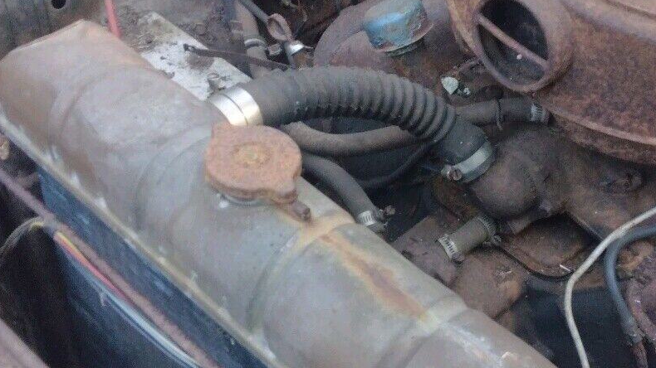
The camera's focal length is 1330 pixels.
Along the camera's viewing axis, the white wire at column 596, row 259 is 112 cm out.
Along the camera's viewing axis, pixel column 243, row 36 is 141 cm out.
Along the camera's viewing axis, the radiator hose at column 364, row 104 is 109 cm out.
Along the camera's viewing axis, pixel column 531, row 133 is 118 cm out.
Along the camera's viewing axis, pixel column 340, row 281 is 90 cm out.
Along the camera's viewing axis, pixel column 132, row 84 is 103 cm out.
